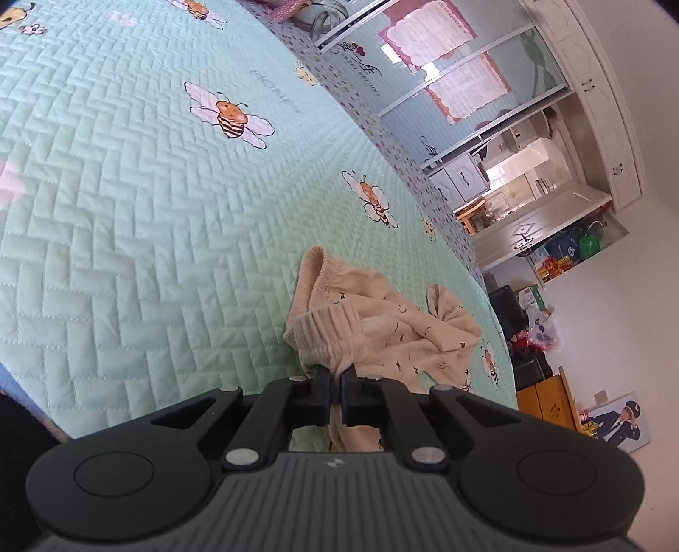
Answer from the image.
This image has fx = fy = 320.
the mint quilted bedspread located at (127, 212) vs the wooden cabinet located at (547, 395) farther: wooden cabinet
the wooden cabinet located at (547, 395) to the mint quilted bedspread located at (127, 212) dist (m): 1.773
Euclidean point (183, 89)–point (388, 152) (m): 0.923
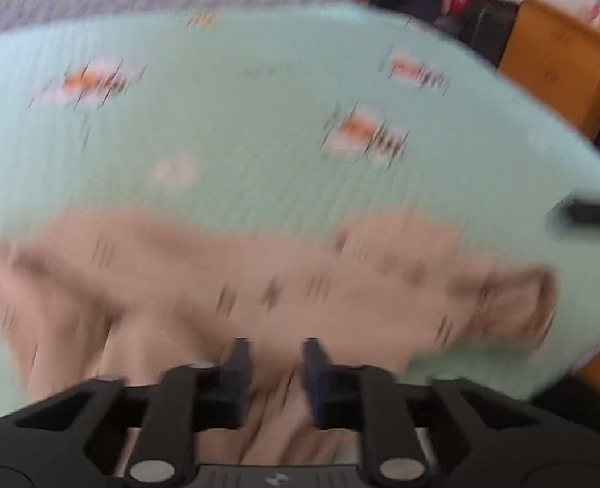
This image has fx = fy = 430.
the mint-green bedspread located at (225, 115) vs point (548, 86) farther: point (548, 86)
the wooden dresser located at (567, 58) to point (356, 189) dist (m): 1.190
Euclidean point (203, 189)–point (548, 86) (m): 1.318
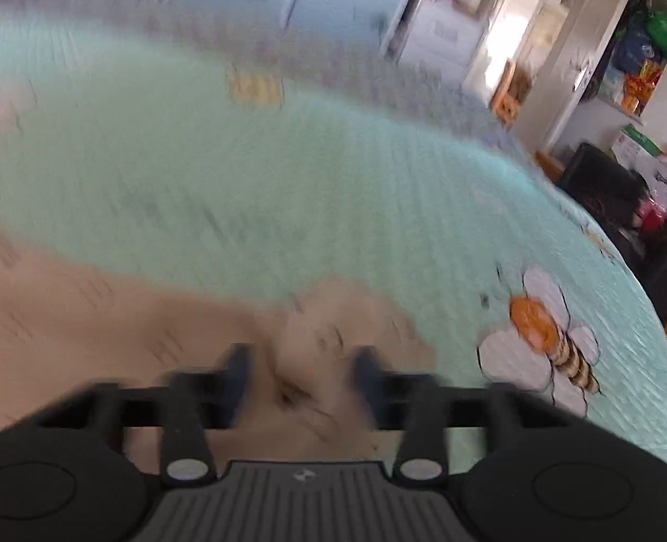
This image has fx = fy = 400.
point (567, 397) vs point (599, 439) farther: point (567, 397)
point (380, 195) to point (149, 89) dist (m): 0.298
Euclidean point (599, 439)–point (155, 331) (m): 0.156
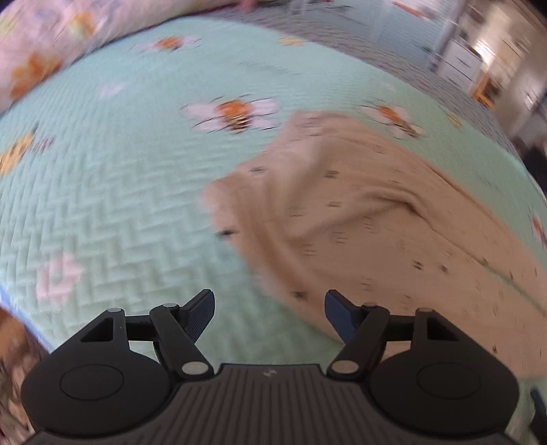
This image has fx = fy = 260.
the mint green quilt located at (113, 205) vs point (177, 164) farther: point (177, 164)
point (397, 326) to the mint green quilt located at (113, 205) dist (m): 0.250
Euclidean point (405, 329)–point (183, 169) (m): 0.252
